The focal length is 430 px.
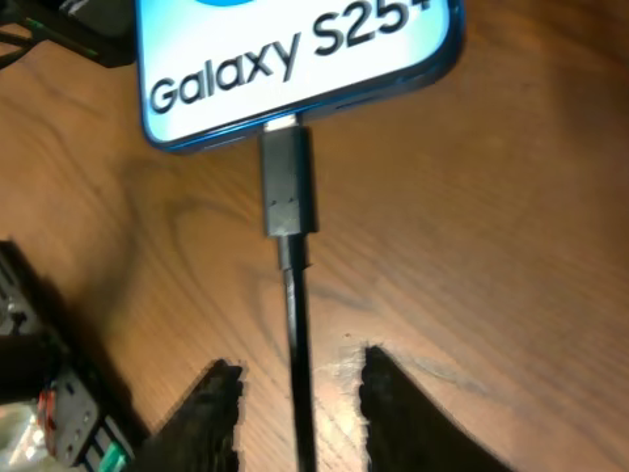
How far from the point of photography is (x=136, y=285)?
1.277ft

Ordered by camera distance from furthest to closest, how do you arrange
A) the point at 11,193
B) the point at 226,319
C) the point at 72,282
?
the point at 11,193, the point at 72,282, the point at 226,319

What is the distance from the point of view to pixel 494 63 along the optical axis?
0.886 ft

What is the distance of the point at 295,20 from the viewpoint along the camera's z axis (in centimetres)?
8.8

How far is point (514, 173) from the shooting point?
25.5cm

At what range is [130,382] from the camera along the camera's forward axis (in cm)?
37.5

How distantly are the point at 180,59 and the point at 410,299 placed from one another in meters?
0.211

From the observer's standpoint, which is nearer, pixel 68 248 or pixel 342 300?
pixel 342 300

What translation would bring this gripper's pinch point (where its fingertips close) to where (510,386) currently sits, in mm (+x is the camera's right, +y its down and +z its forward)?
(113, 47, 144)

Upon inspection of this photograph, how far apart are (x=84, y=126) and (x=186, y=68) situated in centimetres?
45.1

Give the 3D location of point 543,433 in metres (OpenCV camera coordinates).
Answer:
(0.118, 0.103, 0.229)

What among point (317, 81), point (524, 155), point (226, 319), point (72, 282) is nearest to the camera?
point (317, 81)

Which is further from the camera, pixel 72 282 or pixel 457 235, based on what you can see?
pixel 72 282

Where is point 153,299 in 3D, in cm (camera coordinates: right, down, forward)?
(-14.6, 5.8, 37.6)

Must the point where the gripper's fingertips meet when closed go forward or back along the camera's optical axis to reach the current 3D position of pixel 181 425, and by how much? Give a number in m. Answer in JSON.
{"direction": "back", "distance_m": 0.021}

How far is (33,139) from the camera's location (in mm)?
525

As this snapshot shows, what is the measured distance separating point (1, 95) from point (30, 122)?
4.61 inches

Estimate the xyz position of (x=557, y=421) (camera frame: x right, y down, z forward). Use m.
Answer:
(0.124, 0.095, 0.227)

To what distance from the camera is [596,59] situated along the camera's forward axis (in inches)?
9.64

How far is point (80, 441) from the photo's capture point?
346mm

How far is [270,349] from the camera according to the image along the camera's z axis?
0.312 meters

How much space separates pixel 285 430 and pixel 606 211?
237mm

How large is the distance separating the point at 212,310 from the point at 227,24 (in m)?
0.279

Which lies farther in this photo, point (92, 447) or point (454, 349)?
point (92, 447)

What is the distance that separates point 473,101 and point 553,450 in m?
0.201

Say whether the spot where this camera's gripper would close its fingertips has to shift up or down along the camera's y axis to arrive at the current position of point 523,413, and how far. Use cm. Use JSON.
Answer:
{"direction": "down", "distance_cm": 6.0}

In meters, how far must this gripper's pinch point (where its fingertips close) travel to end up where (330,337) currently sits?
0.201
